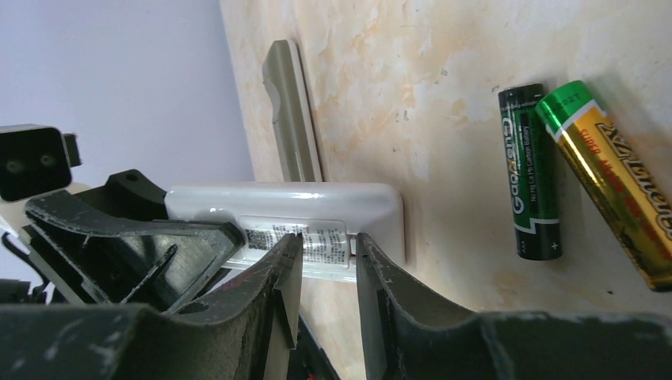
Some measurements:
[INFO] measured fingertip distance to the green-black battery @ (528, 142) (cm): 9.1
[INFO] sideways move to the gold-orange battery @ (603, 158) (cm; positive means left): -5.5
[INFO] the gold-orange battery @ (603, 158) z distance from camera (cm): 6.5
